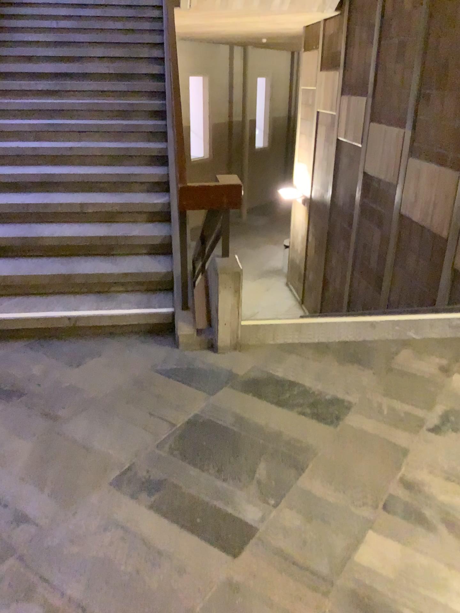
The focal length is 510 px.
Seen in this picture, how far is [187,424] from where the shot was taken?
7.56 ft

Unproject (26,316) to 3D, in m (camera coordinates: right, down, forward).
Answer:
(-1.19, 0.10, 3.01)

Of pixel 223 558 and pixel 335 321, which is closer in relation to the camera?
pixel 223 558

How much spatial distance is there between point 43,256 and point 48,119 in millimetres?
1659

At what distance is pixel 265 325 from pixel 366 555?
1.66 m

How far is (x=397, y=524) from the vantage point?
179 centimetres

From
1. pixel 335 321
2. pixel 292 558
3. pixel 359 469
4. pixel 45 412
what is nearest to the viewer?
pixel 292 558

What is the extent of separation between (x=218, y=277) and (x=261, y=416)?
78 cm

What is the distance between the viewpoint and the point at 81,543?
1688mm

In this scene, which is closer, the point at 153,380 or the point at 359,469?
the point at 359,469

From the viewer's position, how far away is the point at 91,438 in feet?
7.21

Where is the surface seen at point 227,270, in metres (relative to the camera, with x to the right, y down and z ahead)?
(-0.01, -0.16, 2.73)

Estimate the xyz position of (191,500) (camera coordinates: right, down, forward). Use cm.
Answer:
(-14, 73, 188)

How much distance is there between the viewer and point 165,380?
2.63 metres

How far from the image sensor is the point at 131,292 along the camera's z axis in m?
3.30

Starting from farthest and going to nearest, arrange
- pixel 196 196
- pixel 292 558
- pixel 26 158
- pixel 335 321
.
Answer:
pixel 26 158 → pixel 335 321 → pixel 196 196 → pixel 292 558

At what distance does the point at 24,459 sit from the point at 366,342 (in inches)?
77.8

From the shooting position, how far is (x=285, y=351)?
2.95 meters

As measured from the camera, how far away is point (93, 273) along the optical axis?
3.35 meters

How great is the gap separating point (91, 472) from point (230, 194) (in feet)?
4.74

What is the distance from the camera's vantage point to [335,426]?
7.54 feet

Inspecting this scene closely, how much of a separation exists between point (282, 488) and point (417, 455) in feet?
2.01

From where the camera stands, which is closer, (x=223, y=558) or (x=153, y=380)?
(x=223, y=558)
